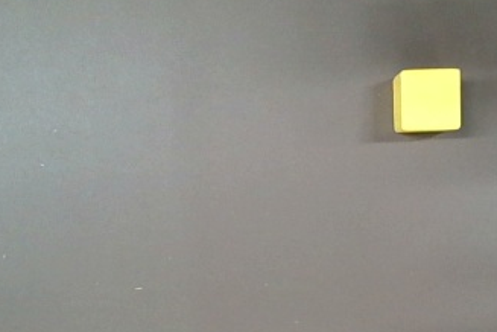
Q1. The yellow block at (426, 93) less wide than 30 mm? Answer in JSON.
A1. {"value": false}

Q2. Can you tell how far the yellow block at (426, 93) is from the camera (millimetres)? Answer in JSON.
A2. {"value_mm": 482}

